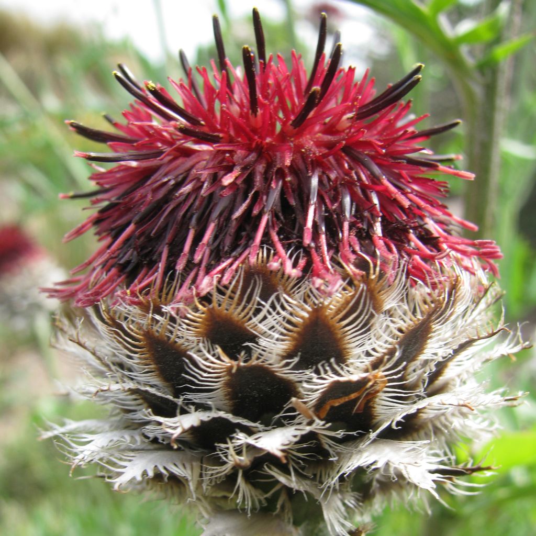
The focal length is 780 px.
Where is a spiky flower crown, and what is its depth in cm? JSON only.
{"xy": [268, 180], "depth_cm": 5.6}
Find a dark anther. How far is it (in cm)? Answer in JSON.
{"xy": [318, 50], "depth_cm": 6.1}
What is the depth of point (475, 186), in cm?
7.9
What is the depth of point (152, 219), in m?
0.058
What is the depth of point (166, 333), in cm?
5.3
